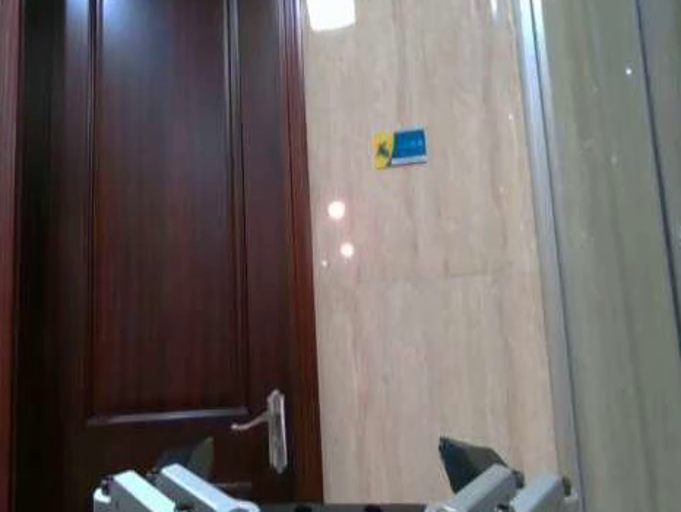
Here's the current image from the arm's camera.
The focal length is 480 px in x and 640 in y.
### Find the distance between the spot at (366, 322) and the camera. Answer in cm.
104.5 cm

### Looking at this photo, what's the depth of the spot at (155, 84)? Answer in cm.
125.2 cm

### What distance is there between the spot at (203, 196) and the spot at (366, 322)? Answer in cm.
48.9 cm

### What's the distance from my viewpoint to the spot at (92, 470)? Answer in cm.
109.4 cm

